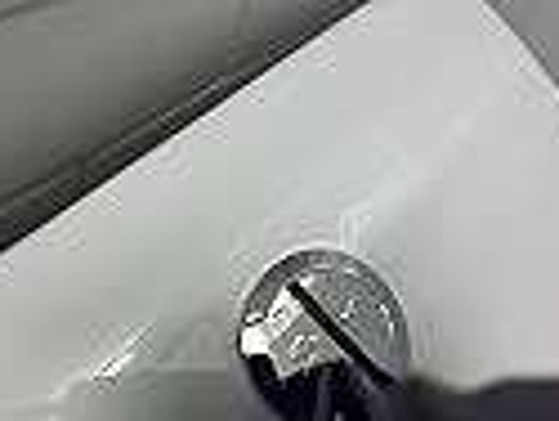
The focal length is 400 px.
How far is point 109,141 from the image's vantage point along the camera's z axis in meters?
0.206

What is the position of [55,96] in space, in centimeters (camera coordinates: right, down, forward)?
(-8.4, -4.3, 15.0)

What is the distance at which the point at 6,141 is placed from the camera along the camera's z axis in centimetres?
15.0

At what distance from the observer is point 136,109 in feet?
0.663

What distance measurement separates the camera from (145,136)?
227 mm

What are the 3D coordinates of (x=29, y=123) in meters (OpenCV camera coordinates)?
(-0.095, -0.033, 0.151)

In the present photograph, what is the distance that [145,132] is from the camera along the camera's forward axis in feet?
0.733

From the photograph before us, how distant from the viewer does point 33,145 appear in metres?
0.164

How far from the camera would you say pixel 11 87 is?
131mm

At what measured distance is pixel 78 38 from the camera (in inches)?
5.47

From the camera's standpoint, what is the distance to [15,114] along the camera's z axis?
0.142 metres

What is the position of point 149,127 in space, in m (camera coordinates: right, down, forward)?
(-0.072, -0.046, 0.224)
